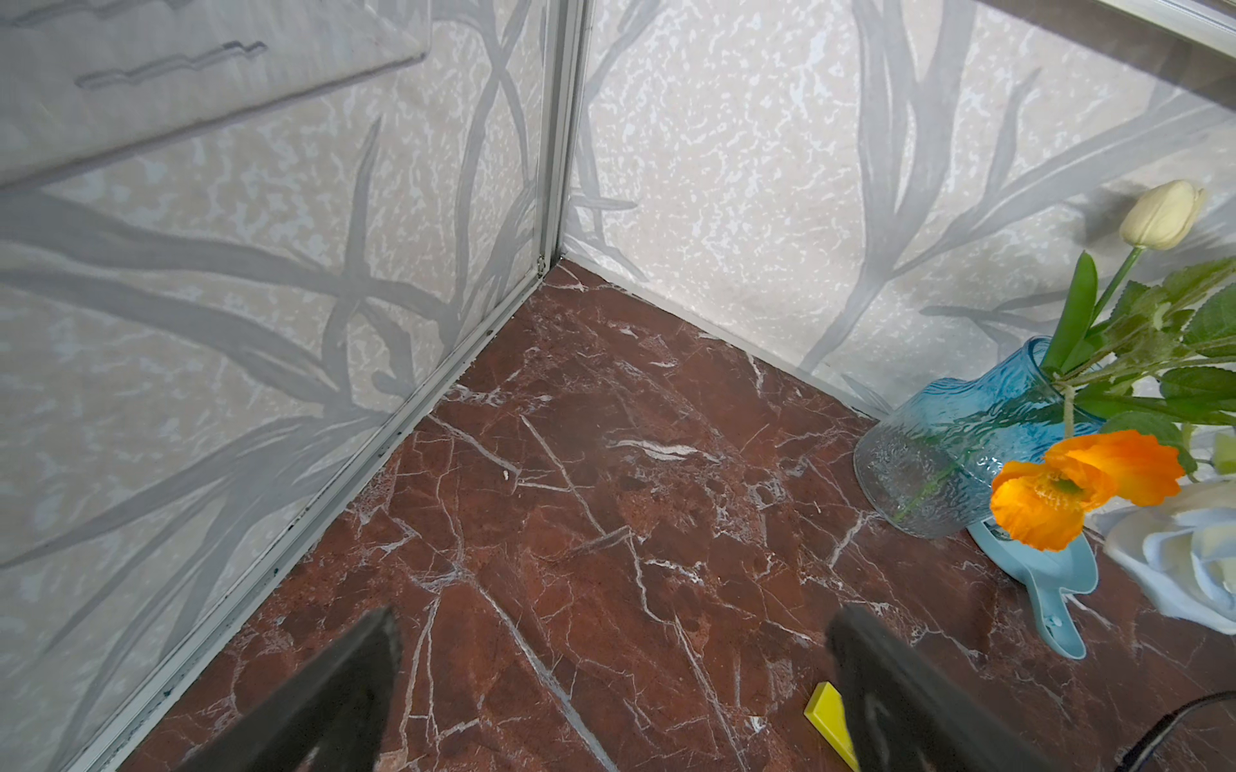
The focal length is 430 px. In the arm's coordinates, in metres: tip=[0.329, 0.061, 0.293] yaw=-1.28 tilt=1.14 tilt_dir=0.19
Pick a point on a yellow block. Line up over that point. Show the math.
Yellow block: at (826, 711)
Where the gripper would land: (529, 707)
Error right in the image ≈ 0.237 m
Error up in the image ≈ -0.001 m
Image right, in the arm's axes = (cos(yaw), sin(yaw)) = (cos(-1.28), sin(-1.28)) = (0.287, -0.958)
Image up, in the arm's axes = (-sin(yaw), cos(yaw)) = (0.958, 0.287)
Move = error right × image right + error up × image up = 0.237 × (0.287, -0.958) + (-0.001) × (0.958, 0.287) = (0.067, -0.227) m
Target = tip + move = (0.329, 0.061) + (0.067, -0.227) = (0.396, -0.166) m
Distance to move = √(0.067² + (-0.227)²) = 0.237 m
Lined up to begin with (within 0.02 m)? 0.237 ≥ 0.02, so no
